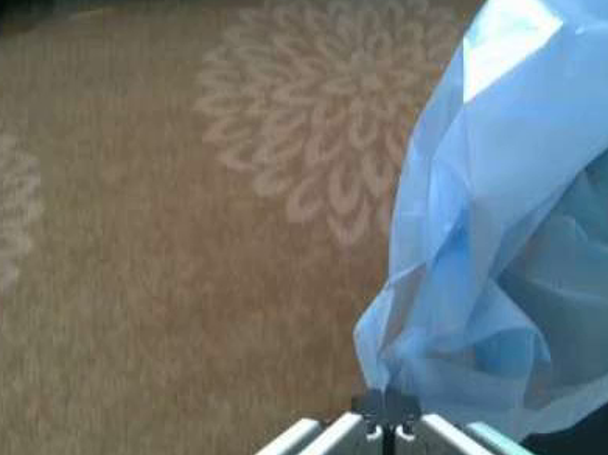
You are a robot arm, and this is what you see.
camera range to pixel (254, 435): 15.3 in.
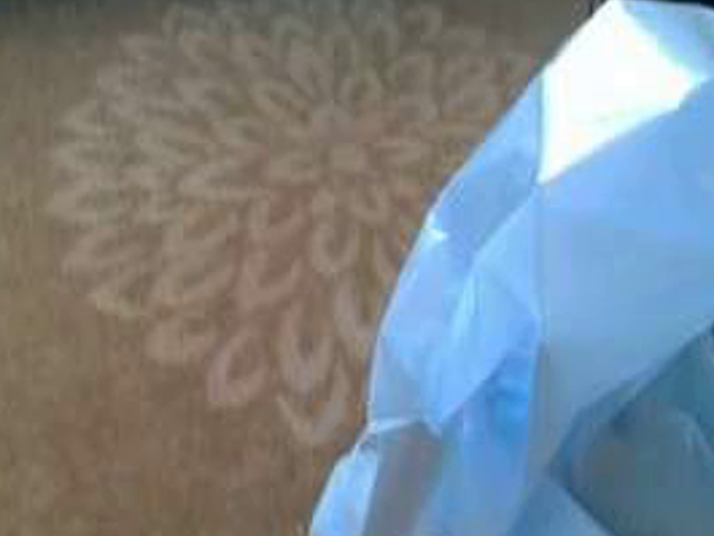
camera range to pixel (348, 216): 25.5 in.
